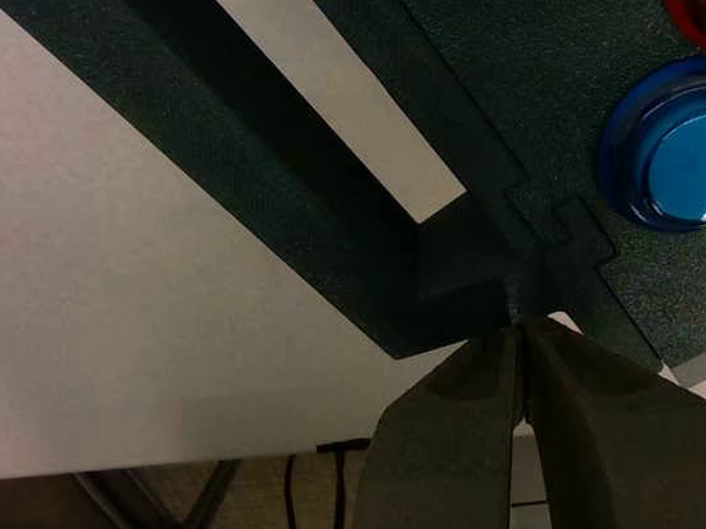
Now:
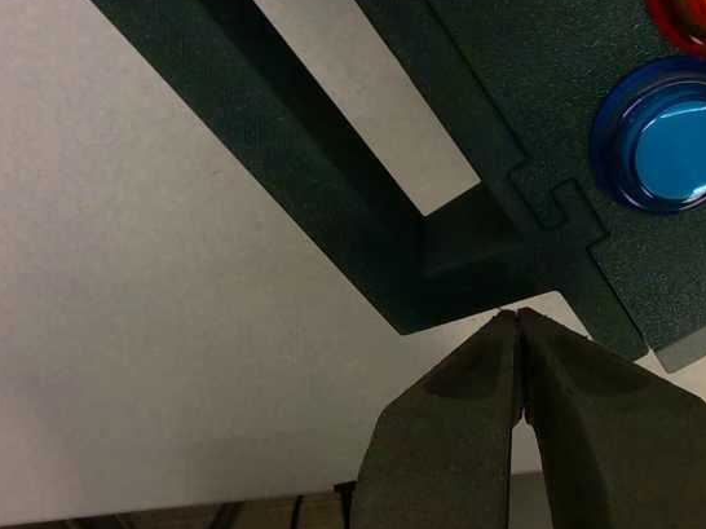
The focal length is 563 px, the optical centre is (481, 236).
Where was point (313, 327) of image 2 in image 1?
[288, 283]
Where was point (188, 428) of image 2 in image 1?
[157, 387]
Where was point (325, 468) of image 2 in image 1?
[309, 428]
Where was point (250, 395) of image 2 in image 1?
[222, 353]
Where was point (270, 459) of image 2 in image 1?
[247, 420]
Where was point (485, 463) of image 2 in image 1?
on the gripper
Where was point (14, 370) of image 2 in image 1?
out of view
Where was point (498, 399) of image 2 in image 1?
on the gripper
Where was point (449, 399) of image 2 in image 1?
on the gripper
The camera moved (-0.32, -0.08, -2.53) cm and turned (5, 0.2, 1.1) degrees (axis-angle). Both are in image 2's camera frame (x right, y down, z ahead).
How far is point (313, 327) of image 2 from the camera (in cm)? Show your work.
In image 1: (288, 283)
Lens distortion: small
Corrected for the turn = (288, 283) rotated by (-5, -0.2, -1.1) degrees = (285, 337)
Parallax in x = 285 − 313 = -28 px
Pixels from centre = 285 − 481 = -196 px
Depth = (focal length × move right − pixels from centre × move ahead) ÷ parallax = (563 × (-0.32) − (-196) × (-2.53)) ÷ (-28) = (-180.16 − 495.88) ÷ (-28) = -676.04 ÷ (-28) = 24.1 cm
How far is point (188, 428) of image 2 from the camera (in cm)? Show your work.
In image 1: (157, 387)
Lens distortion: small
Corrected for the turn = (157, 387) rotated by (-5, -0.2, -1.1) degrees = (149, 448)
Parallax in x = 149 − 188 = -39 px
Pixels from centre = 149 − 481 = -332 px
Depth = (focal length × move right − pixels from centre × move ahead) ÷ parallax = (563 × (-0.32) − (-332) × (-2.53)) ÷ (-39) = (-180.16 − 839.96) ÷ (-39) = -1020.12 ÷ (-39) = 26.2 cm
